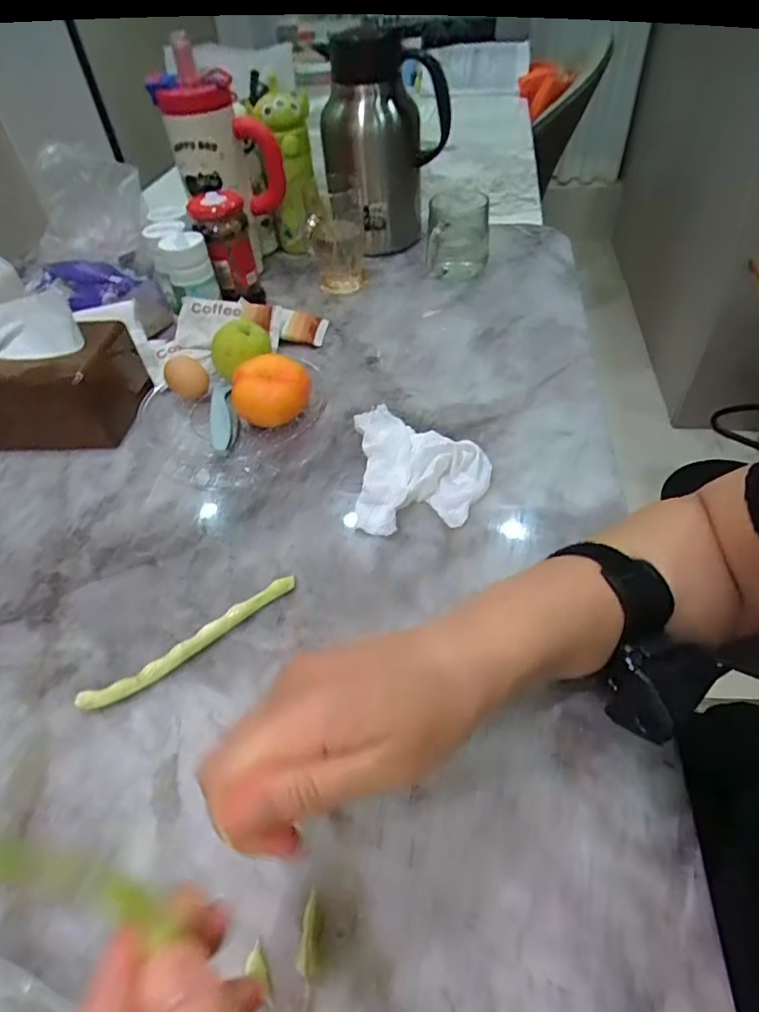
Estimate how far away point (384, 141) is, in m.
0.654
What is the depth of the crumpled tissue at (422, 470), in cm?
48.3
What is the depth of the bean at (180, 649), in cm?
37.6
